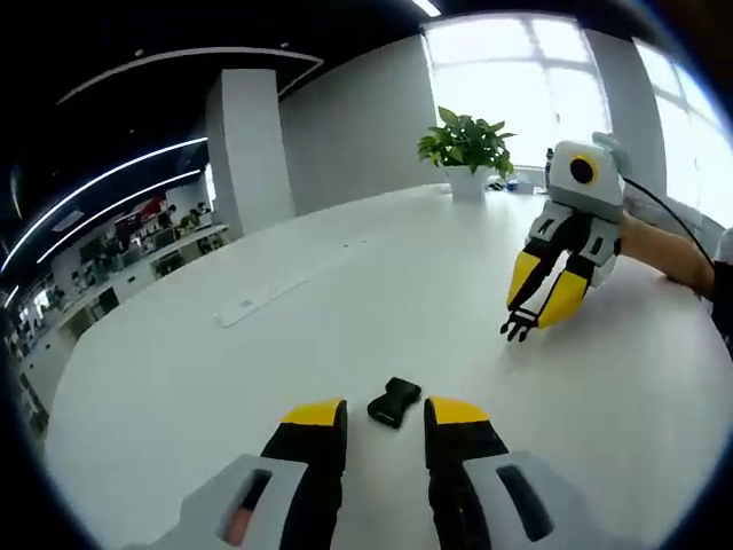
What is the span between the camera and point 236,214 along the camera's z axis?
212.0 centimetres

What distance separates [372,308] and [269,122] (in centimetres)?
286.7

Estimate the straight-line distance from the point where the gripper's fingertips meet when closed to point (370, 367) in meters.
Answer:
0.031

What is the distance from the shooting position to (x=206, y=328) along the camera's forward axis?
0.224m

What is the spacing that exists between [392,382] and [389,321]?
2.83 inches

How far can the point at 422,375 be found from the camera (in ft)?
0.466

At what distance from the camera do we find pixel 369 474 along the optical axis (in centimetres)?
8.7

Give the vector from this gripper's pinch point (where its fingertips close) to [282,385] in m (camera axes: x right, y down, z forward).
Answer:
(-0.061, 0.013, 0.022)

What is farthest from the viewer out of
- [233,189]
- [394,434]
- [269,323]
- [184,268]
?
[233,189]

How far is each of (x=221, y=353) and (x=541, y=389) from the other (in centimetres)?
24.6

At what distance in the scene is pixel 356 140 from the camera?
2.239 metres

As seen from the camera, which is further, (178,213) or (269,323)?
(178,213)

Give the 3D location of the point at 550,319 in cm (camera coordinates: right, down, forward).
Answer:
(11.2, 1.9, 12.9)

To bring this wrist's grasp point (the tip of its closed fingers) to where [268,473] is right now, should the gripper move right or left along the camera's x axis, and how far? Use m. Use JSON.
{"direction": "left", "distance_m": 0.029}

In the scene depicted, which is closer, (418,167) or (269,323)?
(269,323)

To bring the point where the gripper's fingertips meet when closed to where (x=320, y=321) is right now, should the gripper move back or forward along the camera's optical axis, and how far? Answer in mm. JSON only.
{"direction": "forward", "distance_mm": 88}

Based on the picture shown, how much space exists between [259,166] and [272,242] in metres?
2.233

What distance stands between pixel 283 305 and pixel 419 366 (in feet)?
0.539

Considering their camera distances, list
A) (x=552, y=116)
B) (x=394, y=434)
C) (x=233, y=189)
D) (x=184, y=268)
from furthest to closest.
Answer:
1. (x=233, y=189)
2. (x=552, y=116)
3. (x=184, y=268)
4. (x=394, y=434)

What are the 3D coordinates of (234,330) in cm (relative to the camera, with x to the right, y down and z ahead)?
(-14.6, 4.1, 21.5)

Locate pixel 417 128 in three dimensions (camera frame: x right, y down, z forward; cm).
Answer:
(36.8, -150.7, 190.9)

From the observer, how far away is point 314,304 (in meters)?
0.242

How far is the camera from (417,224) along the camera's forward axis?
48.3 centimetres

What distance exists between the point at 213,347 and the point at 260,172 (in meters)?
2.603

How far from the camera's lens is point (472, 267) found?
0.268 metres

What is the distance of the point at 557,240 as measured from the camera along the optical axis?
165mm
